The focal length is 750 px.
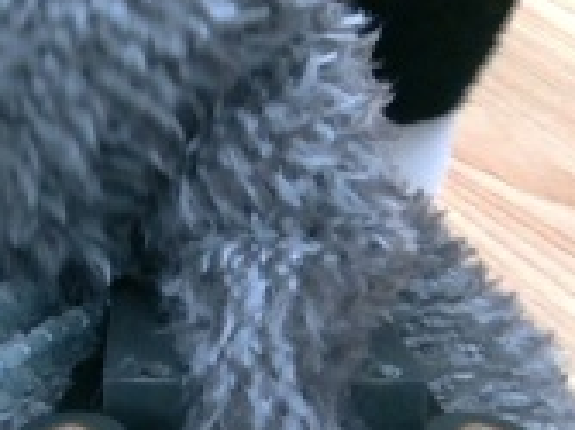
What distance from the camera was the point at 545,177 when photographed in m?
0.21

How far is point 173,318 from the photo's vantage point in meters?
0.08

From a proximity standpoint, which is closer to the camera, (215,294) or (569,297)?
(215,294)

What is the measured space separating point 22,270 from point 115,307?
1.8 cm

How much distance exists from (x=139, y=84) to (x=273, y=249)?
0.03 metres

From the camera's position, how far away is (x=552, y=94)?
22.6 cm

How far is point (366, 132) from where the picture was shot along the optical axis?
0.303ft

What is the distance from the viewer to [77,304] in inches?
4.00

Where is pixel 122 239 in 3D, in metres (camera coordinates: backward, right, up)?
(-0.094, -0.021, -0.003)

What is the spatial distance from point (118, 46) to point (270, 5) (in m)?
0.02

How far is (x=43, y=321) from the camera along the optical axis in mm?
99

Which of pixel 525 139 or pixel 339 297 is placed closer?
pixel 339 297

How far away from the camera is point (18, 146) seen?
0.09m

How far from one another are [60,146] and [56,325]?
1.01 inches

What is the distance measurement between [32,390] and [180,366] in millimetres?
24

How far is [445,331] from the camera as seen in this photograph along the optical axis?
0.10 meters

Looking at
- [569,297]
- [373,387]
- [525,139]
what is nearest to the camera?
[373,387]

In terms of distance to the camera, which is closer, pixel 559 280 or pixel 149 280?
pixel 149 280

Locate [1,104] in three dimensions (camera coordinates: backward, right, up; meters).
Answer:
(-0.087, -0.034, 0.013)

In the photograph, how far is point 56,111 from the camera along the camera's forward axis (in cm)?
8.7

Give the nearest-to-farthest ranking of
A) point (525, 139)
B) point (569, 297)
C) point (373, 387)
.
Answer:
point (373, 387), point (569, 297), point (525, 139)

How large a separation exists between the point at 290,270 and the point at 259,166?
0.042 ft

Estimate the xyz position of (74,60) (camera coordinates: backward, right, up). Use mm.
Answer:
(-86, -25, 18)
